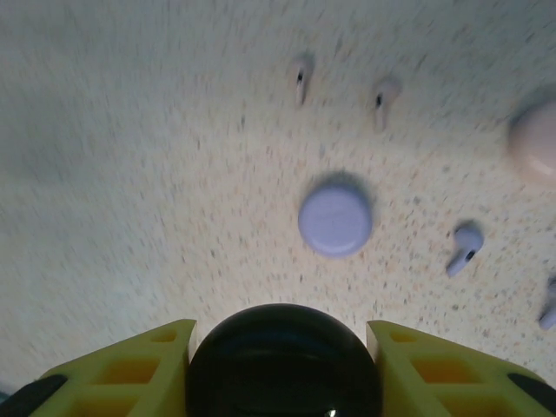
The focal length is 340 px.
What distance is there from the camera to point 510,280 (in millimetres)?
211

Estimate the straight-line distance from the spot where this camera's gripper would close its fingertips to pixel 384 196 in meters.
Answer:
0.160

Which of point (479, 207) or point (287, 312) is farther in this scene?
point (479, 207)

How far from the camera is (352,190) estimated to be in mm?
222

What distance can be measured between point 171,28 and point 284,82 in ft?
0.348

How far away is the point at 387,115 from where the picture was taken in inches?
8.89

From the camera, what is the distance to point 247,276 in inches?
10.34

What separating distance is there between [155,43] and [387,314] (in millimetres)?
273

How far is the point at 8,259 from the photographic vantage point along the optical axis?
337 millimetres

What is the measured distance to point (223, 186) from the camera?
0.264m

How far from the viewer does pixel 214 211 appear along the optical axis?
0.267 meters

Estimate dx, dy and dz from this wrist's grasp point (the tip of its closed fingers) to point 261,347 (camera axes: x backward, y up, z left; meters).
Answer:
(0.018, 0.005, 0.005)

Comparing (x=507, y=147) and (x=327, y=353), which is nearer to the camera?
(x=327, y=353)

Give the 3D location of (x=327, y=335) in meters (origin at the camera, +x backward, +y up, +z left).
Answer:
(-0.077, -0.028, -0.011)

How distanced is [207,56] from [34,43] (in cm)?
18.0

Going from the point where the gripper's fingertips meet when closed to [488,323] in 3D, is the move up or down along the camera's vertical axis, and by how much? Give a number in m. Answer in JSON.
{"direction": "down", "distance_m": 0.037}

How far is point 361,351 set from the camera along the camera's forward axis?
7.8 centimetres

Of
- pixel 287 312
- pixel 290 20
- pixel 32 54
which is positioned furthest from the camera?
pixel 32 54

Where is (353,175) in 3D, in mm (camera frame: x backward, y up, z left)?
(-235, 25, -51)

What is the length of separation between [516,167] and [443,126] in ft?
0.163

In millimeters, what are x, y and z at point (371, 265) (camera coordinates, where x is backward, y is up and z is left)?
(-235, -37, -64)

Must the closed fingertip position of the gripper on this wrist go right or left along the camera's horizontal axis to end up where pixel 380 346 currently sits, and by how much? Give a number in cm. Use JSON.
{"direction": "right", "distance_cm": 2.2}

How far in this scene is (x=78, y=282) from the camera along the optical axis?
312 mm

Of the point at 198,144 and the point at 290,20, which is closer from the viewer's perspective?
the point at 290,20

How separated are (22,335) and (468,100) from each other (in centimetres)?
44.4

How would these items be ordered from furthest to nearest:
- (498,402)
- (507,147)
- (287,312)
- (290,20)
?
(290,20) → (507,147) → (287,312) → (498,402)

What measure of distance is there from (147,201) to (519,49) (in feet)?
0.926
